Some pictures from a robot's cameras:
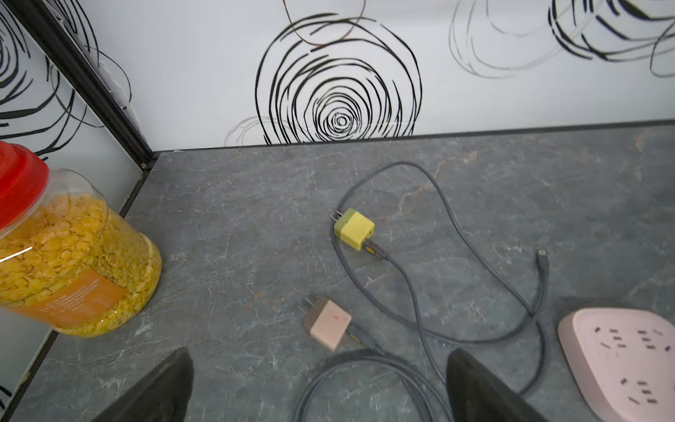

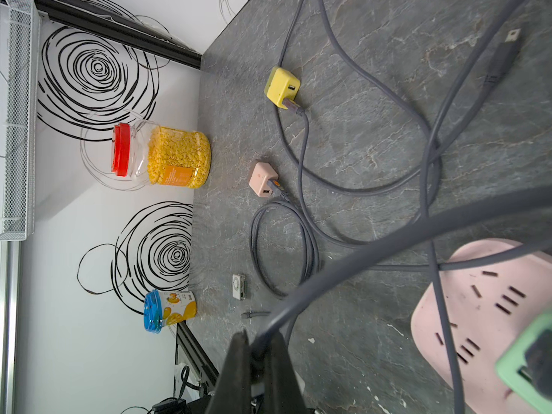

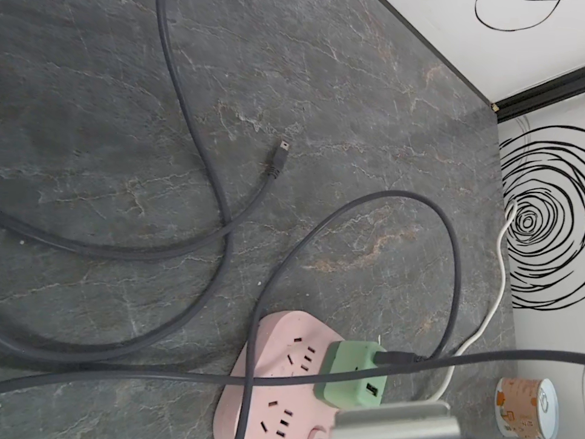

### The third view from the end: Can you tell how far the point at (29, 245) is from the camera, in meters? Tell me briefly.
About 0.225 meters.

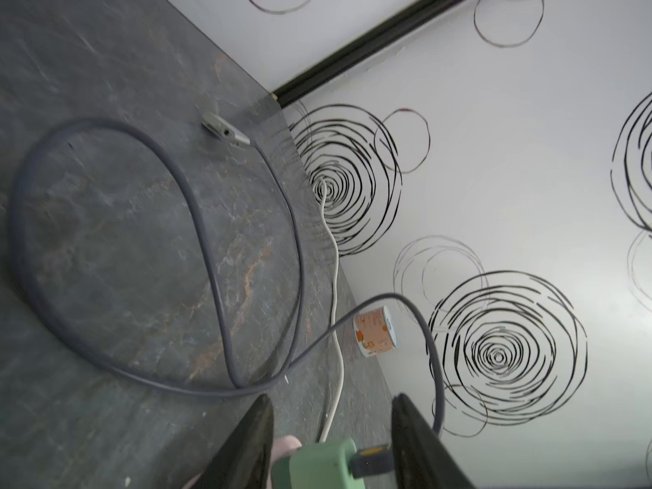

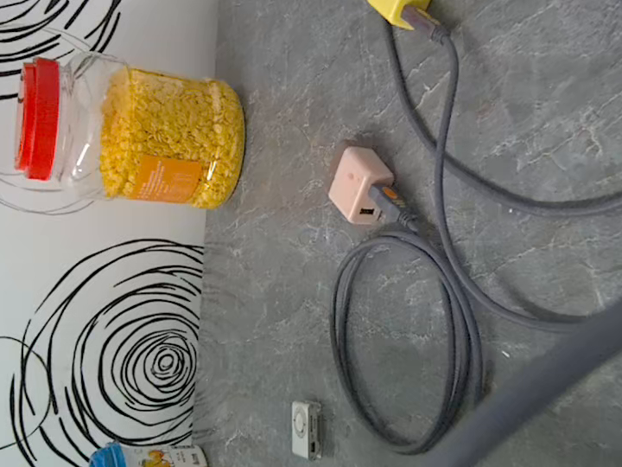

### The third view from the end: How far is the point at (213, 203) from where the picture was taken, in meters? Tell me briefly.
0.313 meters or so.

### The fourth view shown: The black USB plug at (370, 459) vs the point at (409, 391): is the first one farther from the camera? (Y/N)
N

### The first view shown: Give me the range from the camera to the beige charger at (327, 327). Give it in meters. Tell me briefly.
Roughly 0.294 meters from the viewpoint.

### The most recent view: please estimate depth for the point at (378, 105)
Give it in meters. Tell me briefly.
The depth is 0.419 meters.

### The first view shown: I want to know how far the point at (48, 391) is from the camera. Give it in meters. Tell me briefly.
About 0.286 meters.

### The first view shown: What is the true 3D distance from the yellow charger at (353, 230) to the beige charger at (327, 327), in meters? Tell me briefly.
My estimate is 0.126 meters.

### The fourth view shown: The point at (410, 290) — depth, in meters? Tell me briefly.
Looks like 0.607 meters.

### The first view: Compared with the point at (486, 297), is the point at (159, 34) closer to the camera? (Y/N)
N

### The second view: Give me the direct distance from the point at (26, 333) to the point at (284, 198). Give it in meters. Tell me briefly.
Around 0.675 meters, point to point.

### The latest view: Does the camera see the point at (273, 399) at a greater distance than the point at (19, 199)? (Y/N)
N

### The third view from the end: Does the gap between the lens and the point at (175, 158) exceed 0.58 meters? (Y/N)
N

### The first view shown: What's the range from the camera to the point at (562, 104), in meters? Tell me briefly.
About 0.510 meters.

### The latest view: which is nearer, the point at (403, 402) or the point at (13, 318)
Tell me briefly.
The nearer one is the point at (403, 402).

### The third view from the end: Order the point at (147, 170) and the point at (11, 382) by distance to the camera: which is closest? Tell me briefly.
Closer: the point at (11, 382)

